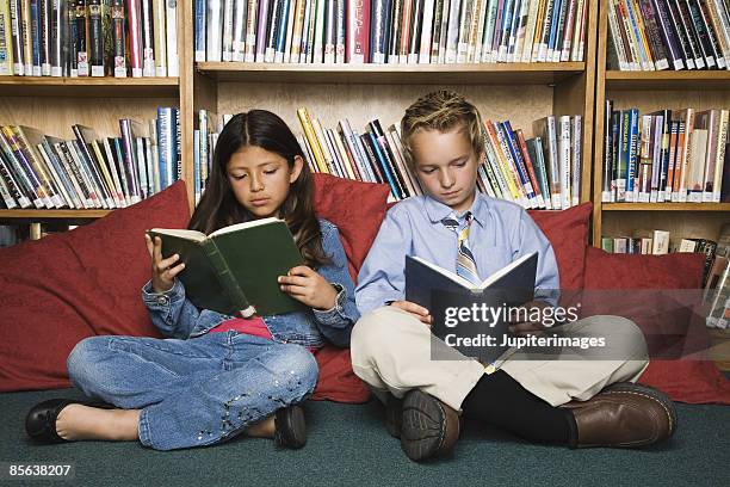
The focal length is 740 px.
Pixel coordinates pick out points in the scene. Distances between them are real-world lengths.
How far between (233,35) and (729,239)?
156 centimetres

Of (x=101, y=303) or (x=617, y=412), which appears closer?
(x=617, y=412)

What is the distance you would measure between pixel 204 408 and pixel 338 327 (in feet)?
1.16

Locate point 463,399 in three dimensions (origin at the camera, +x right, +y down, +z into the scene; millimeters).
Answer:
(175, 277, 1321)

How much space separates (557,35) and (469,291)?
102 centimetres

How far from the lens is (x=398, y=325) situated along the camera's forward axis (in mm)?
1384

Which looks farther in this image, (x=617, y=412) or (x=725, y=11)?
(x=725, y=11)

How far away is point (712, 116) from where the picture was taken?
206 cm

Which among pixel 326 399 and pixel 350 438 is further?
pixel 326 399

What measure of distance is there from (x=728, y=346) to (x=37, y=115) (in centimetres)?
214

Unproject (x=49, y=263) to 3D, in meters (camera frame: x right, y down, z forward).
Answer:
(-0.78, 0.05, 1.84)

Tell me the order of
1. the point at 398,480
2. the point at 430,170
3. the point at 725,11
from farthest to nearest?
1. the point at 725,11
2. the point at 430,170
3. the point at 398,480

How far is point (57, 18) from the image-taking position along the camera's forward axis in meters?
2.00

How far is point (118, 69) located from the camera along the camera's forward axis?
6.59 ft

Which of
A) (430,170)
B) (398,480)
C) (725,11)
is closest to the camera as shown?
(398,480)

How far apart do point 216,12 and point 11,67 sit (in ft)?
1.90

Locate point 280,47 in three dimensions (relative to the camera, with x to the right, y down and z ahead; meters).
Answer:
(-0.23, -0.53, 2.01)

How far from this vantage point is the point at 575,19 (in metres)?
2.00

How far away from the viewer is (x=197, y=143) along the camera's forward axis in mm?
2023

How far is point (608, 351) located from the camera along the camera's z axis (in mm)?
1449

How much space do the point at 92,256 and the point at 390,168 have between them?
815 millimetres

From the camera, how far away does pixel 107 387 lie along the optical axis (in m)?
1.41

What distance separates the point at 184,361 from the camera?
1.51 m
